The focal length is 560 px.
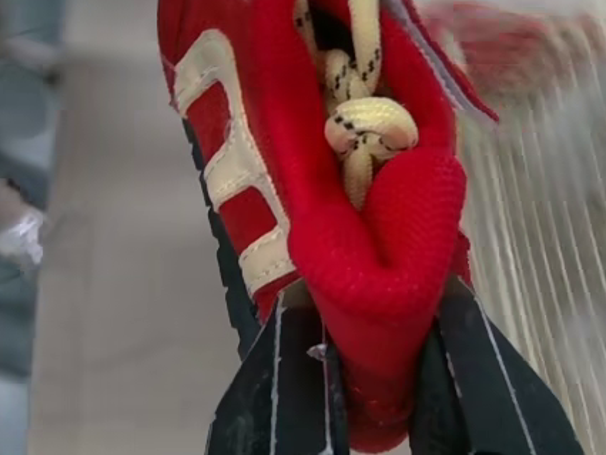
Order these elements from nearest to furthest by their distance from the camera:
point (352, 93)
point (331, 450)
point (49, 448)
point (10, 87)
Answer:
point (331, 450), point (352, 93), point (49, 448), point (10, 87)

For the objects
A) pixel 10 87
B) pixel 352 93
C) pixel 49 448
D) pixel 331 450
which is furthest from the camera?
pixel 10 87

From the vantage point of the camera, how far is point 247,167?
99mm

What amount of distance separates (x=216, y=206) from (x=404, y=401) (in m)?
0.054

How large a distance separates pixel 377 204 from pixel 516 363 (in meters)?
0.026

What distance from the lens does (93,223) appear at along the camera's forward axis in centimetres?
30.2

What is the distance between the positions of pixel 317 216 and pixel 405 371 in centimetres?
2.3

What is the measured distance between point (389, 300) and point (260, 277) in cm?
4.0

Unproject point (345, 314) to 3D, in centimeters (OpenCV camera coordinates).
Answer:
(0.5, 1.0, 6.4)

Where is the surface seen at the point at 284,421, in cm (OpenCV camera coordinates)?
(-0.2, 2.1, 6.1)

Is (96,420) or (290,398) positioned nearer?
(290,398)

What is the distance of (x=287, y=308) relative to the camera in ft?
0.251

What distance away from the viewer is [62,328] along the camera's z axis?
28.1 centimetres

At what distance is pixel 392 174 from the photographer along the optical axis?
0.074 metres

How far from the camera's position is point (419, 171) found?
0.072 m

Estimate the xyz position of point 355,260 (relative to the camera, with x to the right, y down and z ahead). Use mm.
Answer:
(6, 4, 65)

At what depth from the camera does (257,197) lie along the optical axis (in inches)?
3.84

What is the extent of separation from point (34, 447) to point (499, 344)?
0.259 metres

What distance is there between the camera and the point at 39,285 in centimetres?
28.6

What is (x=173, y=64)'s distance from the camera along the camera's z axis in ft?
0.418

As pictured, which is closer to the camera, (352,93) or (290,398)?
(290,398)

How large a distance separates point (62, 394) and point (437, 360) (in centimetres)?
25.1

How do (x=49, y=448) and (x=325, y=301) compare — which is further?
(x=49, y=448)
